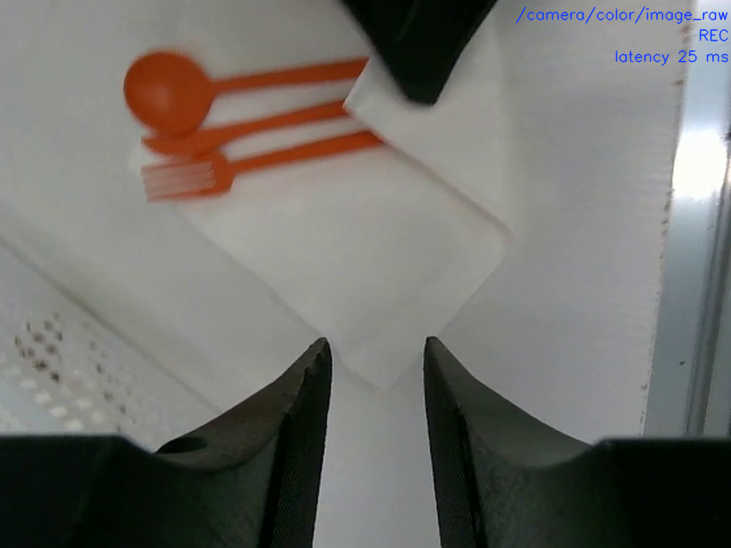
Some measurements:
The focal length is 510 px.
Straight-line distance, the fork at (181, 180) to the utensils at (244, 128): 52 millimeters.
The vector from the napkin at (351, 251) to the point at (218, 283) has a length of 88 millimeters.
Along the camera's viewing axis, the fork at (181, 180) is 286 millimeters out.
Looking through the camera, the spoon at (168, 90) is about 268 millimeters away.
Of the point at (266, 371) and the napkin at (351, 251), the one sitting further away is the point at (266, 371).
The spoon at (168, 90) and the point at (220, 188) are 56 millimeters apart.
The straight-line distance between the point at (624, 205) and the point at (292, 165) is 154 millimeters.
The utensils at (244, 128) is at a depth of 262 millimeters.
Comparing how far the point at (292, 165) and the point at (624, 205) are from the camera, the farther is the point at (292, 165).
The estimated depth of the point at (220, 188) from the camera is 276 millimeters.
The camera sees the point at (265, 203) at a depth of 268 millimeters.
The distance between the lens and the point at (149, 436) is 326 millimeters.
